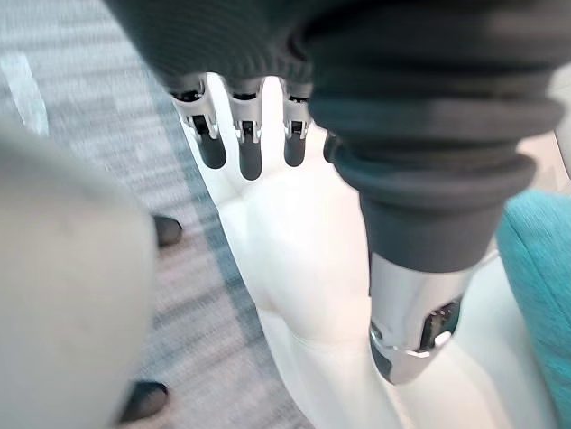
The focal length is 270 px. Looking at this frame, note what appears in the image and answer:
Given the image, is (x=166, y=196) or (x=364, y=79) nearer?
(x=364, y=79)

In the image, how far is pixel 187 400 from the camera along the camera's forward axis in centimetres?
54.1

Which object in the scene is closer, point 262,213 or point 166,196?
point 262,213

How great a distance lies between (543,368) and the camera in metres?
0.202

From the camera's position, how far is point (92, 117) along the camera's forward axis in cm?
57.3

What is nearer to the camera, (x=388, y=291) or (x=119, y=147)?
(x=388, y=291)

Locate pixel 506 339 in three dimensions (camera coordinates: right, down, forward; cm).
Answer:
(19.2, 10.8, 23.1)

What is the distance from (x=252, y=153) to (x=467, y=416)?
0.820ft

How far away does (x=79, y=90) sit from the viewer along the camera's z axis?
574mm

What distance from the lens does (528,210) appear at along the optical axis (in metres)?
0.178

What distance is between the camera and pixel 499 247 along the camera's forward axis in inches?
8.11

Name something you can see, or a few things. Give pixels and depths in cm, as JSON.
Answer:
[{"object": "blue cushion", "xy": [540, 270], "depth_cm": 17.8}]

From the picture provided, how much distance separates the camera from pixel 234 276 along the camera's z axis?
61.5 centimetres

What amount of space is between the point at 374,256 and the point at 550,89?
0.719 m

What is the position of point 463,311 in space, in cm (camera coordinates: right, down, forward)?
(17.7, 9.6, 26.8)

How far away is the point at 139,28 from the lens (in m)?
0.064

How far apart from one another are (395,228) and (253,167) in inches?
5.59

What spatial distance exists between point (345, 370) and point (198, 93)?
0.286 meters
